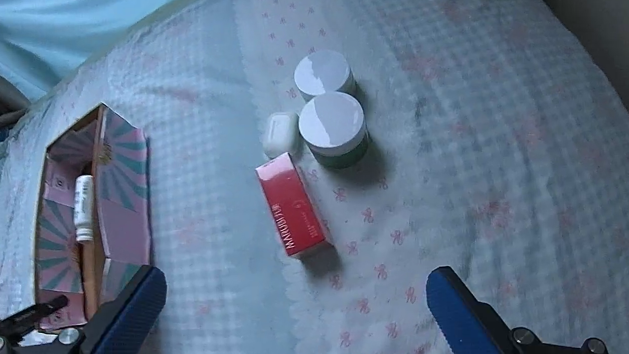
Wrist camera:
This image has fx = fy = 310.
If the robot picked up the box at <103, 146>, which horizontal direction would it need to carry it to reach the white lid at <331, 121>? right
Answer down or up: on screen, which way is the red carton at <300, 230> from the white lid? down
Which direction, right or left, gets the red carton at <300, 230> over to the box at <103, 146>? left
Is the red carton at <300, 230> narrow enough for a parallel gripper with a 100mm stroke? yes
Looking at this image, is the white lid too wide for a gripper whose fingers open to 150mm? no
